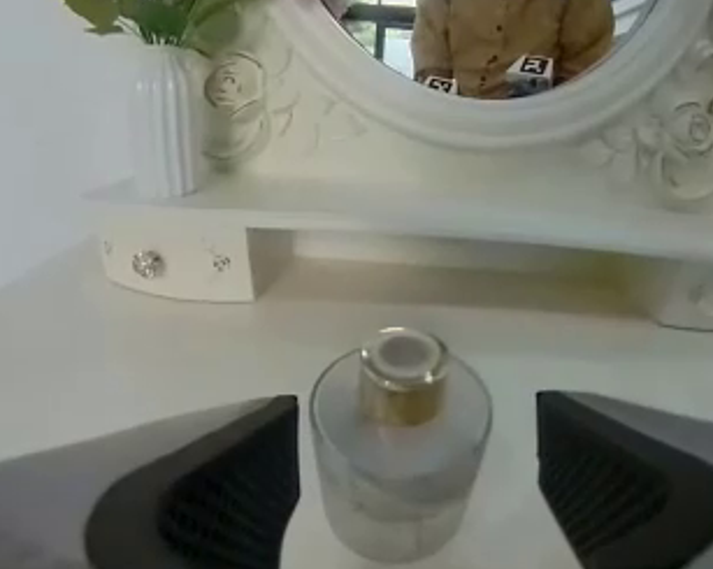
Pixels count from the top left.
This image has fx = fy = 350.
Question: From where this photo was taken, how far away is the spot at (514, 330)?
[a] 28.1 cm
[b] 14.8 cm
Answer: [a]

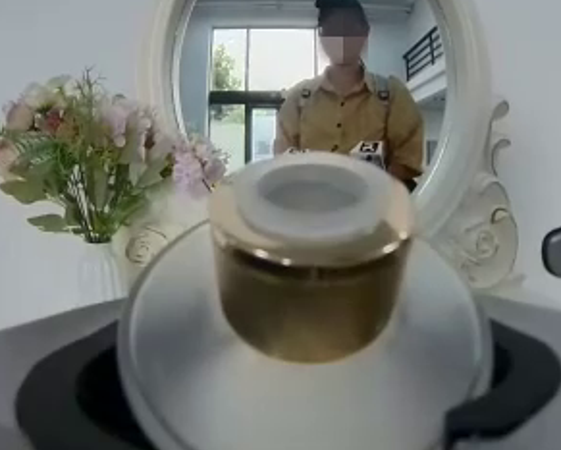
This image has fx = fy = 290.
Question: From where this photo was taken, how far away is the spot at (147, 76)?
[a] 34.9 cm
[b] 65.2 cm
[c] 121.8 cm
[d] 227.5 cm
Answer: [a]

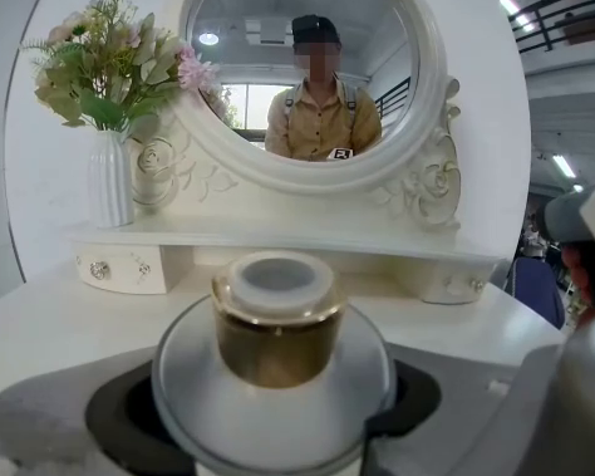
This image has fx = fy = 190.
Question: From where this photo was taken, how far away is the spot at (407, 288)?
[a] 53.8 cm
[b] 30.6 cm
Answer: [b]

